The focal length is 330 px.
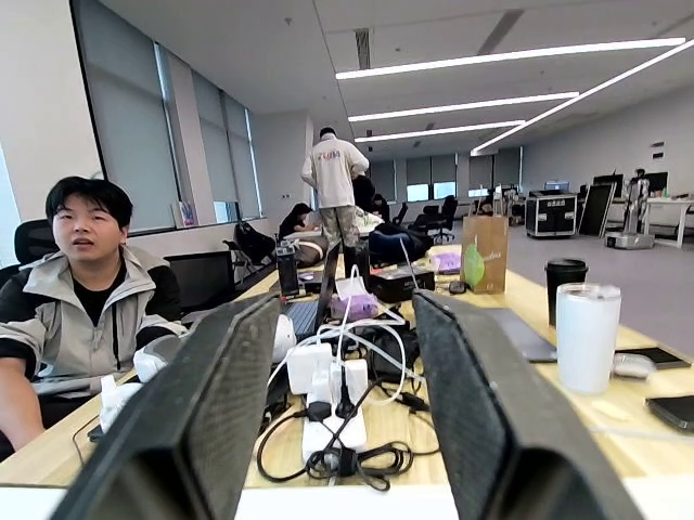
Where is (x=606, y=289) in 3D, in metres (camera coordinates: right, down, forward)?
(0.406, 0.016, 0.516)

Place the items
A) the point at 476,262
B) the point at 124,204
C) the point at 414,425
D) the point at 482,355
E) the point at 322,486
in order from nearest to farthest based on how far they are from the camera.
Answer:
the point at 482,355 → the point at 322,486 → the point at 414,425 → the point at 124,204 → the point at 476,262

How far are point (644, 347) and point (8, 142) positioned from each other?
6.563ft

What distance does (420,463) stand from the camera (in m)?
0.440

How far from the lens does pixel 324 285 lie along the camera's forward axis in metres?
0.952

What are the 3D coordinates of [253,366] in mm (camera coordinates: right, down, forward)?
(-22, 20, 76)

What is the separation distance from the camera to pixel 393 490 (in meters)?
0.393

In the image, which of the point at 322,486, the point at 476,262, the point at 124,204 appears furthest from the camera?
the point at 476,262

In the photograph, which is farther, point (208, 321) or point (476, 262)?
point (476, 262)

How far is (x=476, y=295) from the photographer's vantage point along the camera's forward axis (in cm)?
118.2

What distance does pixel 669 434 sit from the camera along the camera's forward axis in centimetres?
44.5

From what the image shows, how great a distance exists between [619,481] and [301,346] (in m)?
0.568

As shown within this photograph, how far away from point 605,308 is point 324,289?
2.090ft

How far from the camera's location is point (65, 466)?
1.553 feet

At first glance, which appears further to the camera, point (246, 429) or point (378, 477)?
point (378, 477)

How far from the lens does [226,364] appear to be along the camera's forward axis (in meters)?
0.062

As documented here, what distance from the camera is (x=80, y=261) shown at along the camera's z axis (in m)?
0.920

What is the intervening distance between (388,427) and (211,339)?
0.503 m

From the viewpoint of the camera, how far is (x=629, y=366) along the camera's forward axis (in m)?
0.567

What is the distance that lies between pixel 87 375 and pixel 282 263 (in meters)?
0.688

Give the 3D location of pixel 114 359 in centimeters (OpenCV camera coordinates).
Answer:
(-66.6, 22.9, 94.8)

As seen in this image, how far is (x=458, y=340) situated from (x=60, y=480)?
24.46 inches

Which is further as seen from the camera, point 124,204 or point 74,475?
point 124,204
